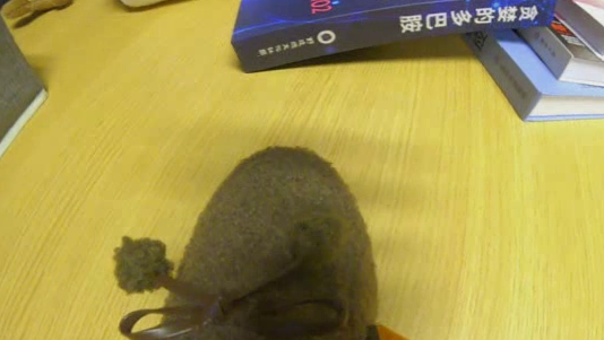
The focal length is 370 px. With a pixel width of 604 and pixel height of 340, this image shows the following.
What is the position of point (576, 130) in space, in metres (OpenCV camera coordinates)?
(0.223, -0.041, 0.243)

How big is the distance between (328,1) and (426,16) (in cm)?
7.8

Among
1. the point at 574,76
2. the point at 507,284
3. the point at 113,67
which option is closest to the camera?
the point at 507,284

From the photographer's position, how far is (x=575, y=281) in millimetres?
169

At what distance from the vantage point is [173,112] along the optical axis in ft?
0.895

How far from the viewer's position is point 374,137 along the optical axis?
244mm

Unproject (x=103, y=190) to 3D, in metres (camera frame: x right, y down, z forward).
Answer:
(-0.140, 0.014, 0.234)

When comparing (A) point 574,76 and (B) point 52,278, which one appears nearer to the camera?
(B) point 52,278

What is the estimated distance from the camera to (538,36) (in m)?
0.242

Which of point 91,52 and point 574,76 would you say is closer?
point 574,76

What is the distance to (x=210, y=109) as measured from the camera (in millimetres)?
271

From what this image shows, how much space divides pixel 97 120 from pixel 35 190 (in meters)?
0.085

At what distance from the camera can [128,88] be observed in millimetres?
299

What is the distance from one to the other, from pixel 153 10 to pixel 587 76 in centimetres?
46.2

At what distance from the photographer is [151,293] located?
0.188m

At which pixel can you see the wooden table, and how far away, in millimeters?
(543,241), 189 millimeters

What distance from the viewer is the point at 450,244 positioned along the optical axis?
0.193m

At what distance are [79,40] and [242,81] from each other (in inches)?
10.39

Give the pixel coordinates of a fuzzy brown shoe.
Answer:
(272, 262)
